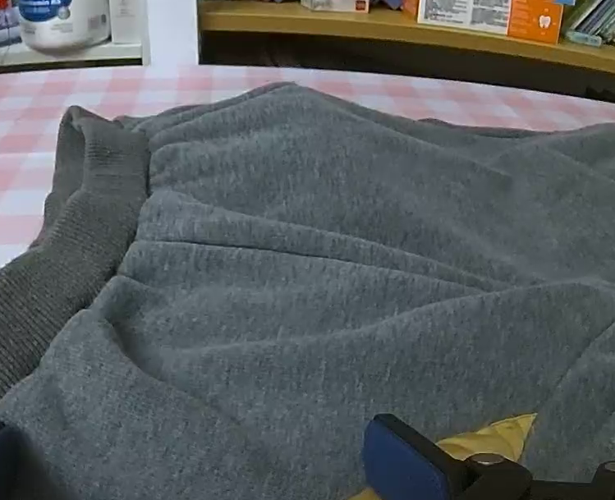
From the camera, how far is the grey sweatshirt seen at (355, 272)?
19.1 cm
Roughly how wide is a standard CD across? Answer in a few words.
About 12 centimetres
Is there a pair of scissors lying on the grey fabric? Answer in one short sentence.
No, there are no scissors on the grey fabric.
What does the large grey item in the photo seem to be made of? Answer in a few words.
Soft knitted fabric
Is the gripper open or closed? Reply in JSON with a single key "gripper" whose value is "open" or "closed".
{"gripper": "open"}
